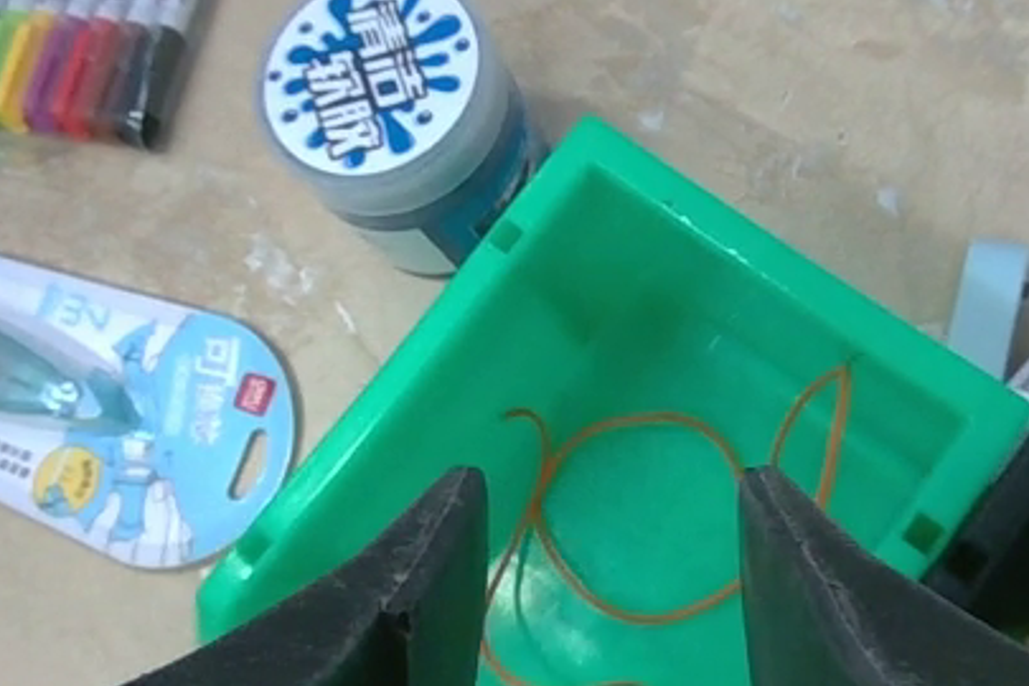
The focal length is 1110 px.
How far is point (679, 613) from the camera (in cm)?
29.7
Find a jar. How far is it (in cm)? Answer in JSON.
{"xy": [387, 90], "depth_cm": 27.9}
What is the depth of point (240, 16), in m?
0.38
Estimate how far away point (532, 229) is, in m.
0.25
